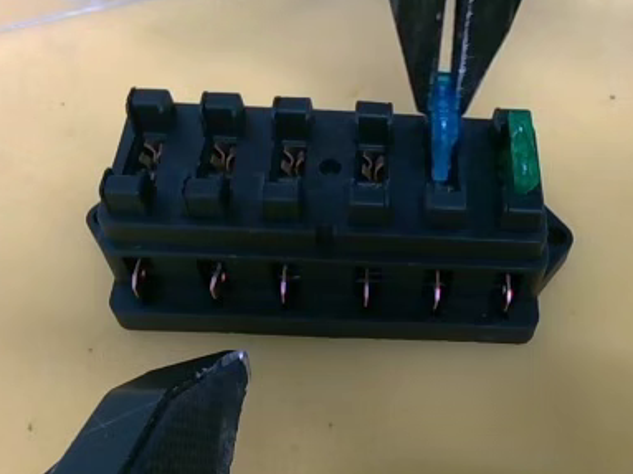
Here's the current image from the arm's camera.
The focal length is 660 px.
What gripper opening do I need for the black fuse box at x=293, y=218 (centimetres)? Leave out the unit.
4.8

Checking: how far is the black fuse box at x=293, y=218 from my camera right now (centimetres)? Leave out the unit.
12.5

what length is the black fuse box at x=293, y=218
Use centimetres. Leave out the unit.
9.9

how far apart the green fuse at x=519, y=123 and the black fuse box at x=293, y=218
Use centimetres. Leave out the unit.
4.9

